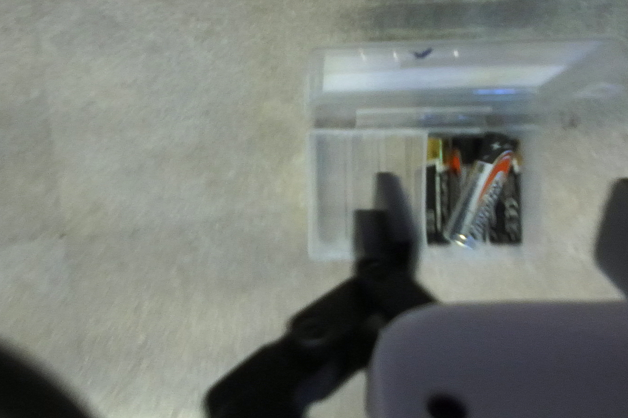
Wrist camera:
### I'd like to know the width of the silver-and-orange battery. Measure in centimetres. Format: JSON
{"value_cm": 1.6}

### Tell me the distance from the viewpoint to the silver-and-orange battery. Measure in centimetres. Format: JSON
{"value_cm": 19.7}

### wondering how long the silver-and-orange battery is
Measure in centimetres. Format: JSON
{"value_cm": 4.9}

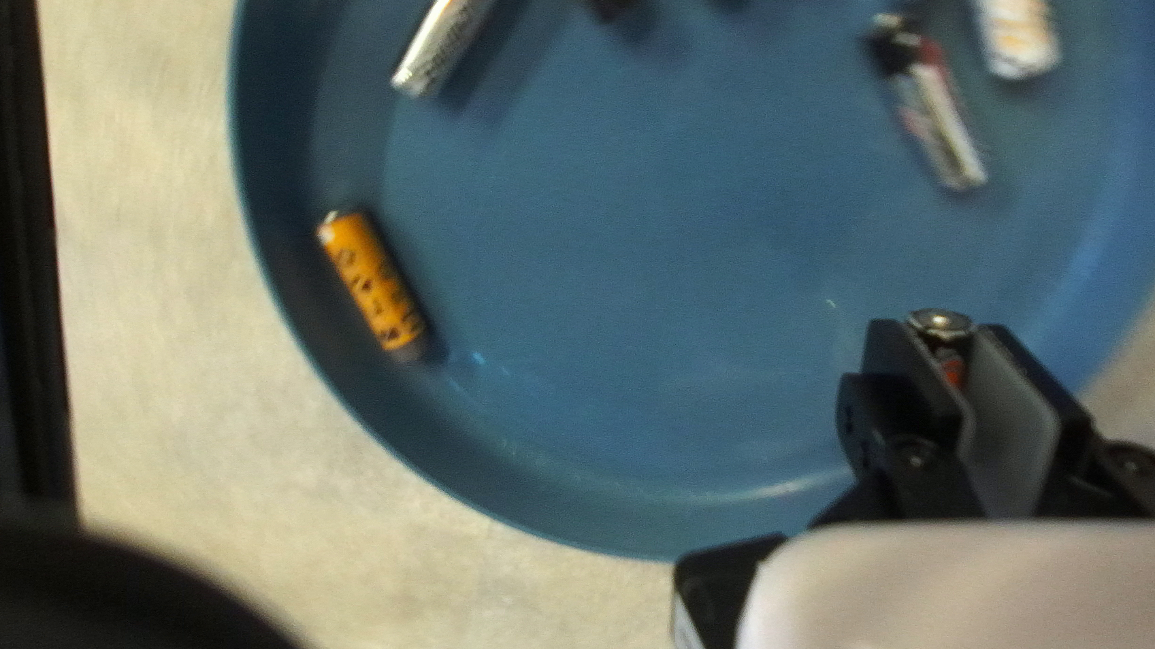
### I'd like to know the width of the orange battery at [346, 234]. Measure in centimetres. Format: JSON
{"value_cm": 1.5}

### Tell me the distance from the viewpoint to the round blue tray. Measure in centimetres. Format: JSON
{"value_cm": 21.2}

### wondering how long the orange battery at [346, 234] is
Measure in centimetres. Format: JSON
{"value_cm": 4.9}

